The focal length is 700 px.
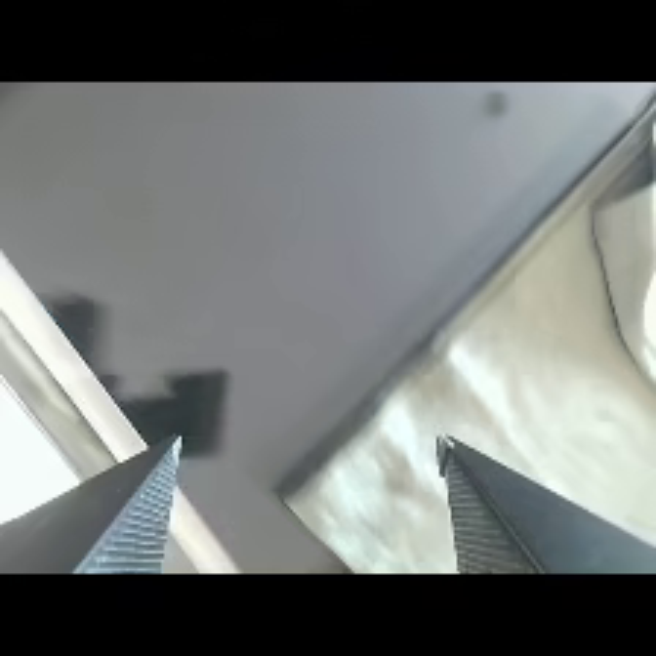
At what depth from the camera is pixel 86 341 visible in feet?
0.890

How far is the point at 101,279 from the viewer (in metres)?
0.273

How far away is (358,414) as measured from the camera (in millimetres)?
299

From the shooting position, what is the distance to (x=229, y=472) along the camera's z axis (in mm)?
285

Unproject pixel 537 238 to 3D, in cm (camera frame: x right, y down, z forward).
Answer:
(10.7, -4.7, 32.5)

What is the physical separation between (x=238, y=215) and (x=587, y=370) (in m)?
0.178

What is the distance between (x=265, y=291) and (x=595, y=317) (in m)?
0.160

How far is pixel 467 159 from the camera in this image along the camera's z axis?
0.316 m

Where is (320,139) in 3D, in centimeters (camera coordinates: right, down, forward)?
(0.6, -8.5, 29.8)

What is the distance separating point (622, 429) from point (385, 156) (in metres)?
0.172

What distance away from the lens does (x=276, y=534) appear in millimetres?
290

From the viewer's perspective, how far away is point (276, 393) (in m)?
0.291

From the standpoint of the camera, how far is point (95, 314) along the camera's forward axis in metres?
0.273

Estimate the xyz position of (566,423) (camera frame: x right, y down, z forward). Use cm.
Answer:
(12.1, 3.9, 32.7)

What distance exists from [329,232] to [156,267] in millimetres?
74

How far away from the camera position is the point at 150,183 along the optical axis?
0.278m

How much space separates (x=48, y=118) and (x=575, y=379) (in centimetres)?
25.4

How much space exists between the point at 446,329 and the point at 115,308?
14.1 cm
